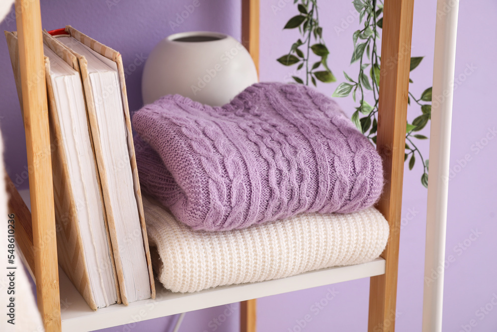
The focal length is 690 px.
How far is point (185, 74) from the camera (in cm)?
77.2
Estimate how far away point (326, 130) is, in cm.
64.7
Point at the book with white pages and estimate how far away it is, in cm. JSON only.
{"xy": [75, 181], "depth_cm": 55.2}
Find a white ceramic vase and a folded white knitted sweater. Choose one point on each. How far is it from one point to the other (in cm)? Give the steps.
White ceramic vase: at (198, 68), depth ≈ 76.9 cm
Folded white knitted sweater: at (260, 247), depth ≈ 60.8 cm
Offset across the image ≈ 19.1 cm
Depth offset = 76.9 - 60.8 = 16.1 cm
Straight-line distance = √(offset across the image² + depth offset²) = √(19.1² + 16.1²) = 25.0 cm
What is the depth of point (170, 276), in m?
0.58
